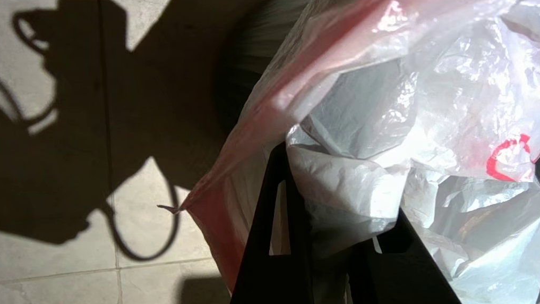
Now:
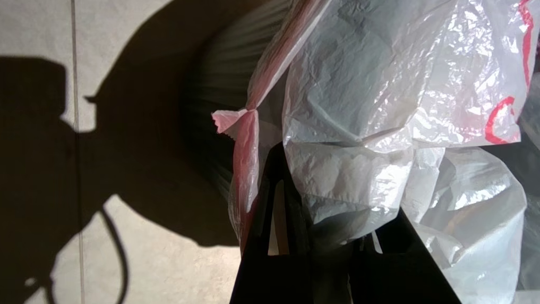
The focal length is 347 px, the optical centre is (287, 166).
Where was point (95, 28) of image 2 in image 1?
out of view
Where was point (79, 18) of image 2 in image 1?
out of view
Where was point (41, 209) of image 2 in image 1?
[72, 140]
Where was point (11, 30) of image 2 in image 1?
out of view
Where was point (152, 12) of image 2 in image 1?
out of view
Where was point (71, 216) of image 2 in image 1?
[101, 148]
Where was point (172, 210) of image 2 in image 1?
[200, 150]
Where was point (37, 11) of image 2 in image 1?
out of view
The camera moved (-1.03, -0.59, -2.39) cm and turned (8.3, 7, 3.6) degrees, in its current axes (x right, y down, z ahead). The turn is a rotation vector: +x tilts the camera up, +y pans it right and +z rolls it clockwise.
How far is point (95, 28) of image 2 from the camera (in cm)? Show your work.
In image 1: out of view, so can't triangulate
Estimated depth ~ 32.5 cm
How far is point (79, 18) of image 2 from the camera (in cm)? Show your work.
In image 1: out of view, so can't triangulate
Estimated depth ~ 31.8 cm
